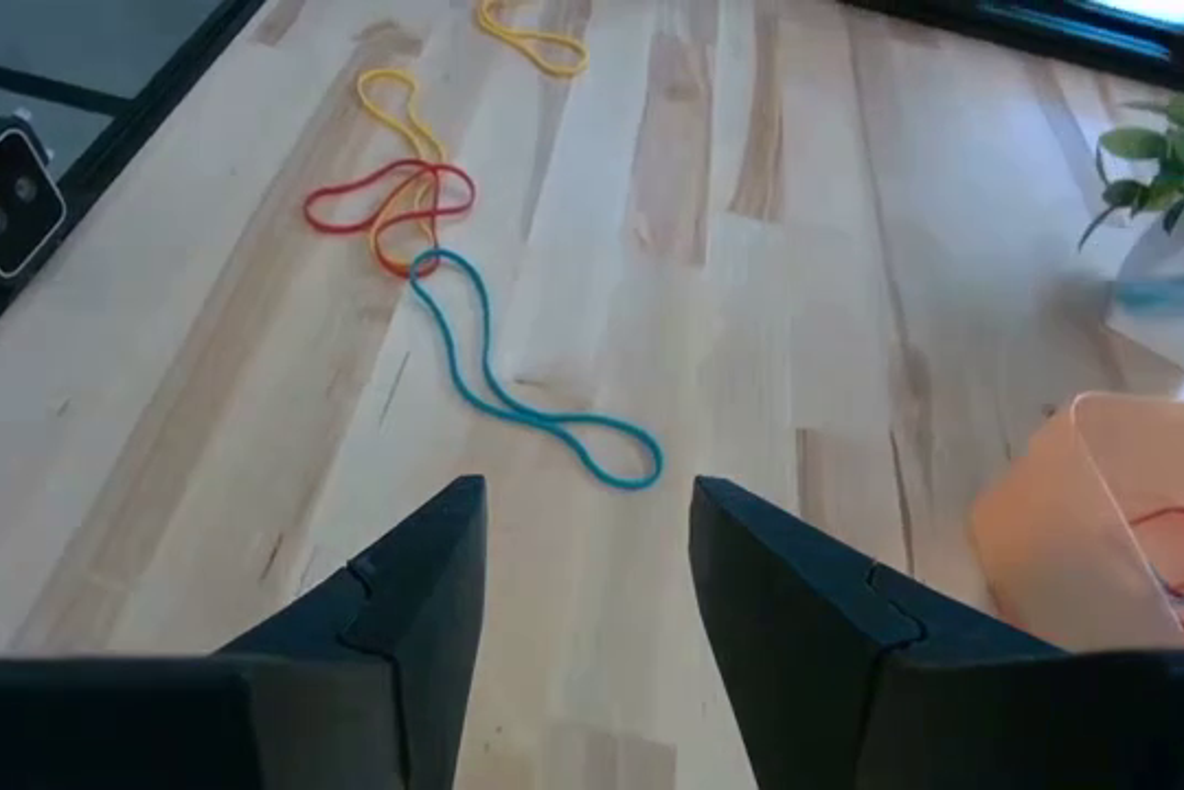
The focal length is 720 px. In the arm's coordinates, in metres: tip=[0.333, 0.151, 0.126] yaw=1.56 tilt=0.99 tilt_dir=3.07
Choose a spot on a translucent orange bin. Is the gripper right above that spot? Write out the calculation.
Translucent orange bin: pixel (1134, 457)
Spot straight below the gripper: (521, 713)
Offset right in the image ≈ 0.238 m
Offset up in the image ≈ 0.094 m
Image right, in the arm's axes = (cos(yaw), sin(yaw)) = (cos(1.56), sin(1.56)) = (0.011, 1.000)
Image up, in the arm's axes = (-sin(yaw), cos(yaw)) = (-1.000, 0.011)
Move = offset right · image right + offset up · image up = 0.238 · (0.011, 1.000) + 0.094 · (-1.000, 0.011) = (-0.091, 0.239) m
Goal = tip + move = (0.333, 0.151) + (-0.091, 0.239) = (0.242, 0.390) m
Length of the move = √((-0.091)² + 0.239²) = 0.256 m
Lined up (within 0.02 m)? 0.256 ≥ 0.02, so no
